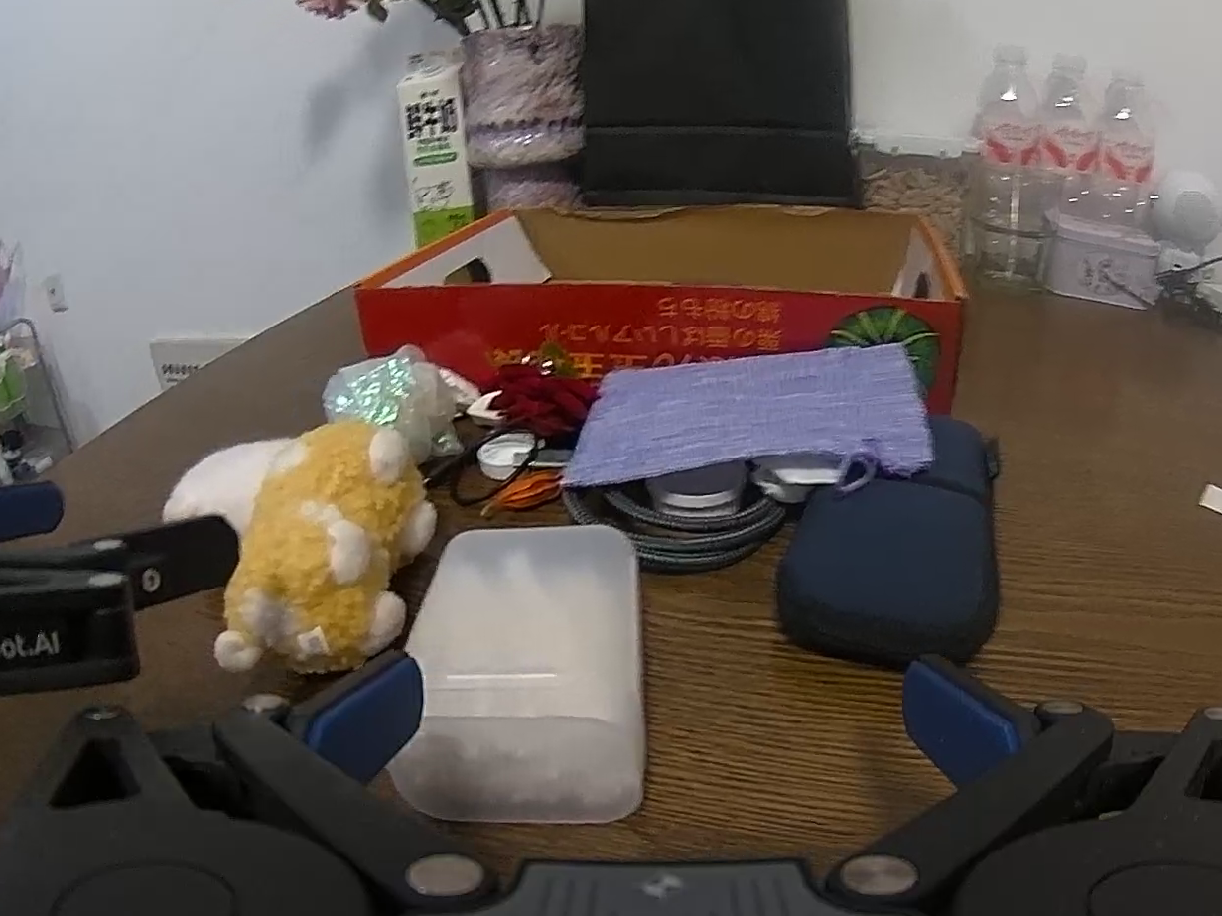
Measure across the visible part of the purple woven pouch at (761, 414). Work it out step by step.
Actual size ~ 14.1 cm
Edge pixels: (586, 422), (924, 408)
Apparent size = sqrt((924 - 586)**2 + (422 - 408)**2) = 338 px
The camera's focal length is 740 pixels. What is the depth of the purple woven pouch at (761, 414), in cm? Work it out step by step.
Distance = focal length * actual size / apparent size = 740 * 14.1 / 338 = 30.9 cm
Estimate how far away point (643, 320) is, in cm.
36.0
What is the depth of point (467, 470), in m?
0.343
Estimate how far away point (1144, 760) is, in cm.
7.5
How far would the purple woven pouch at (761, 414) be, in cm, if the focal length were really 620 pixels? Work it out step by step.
Distance = focal length * actual size / apparent size = 620 * 14.1 / 338 = 25.9 cm
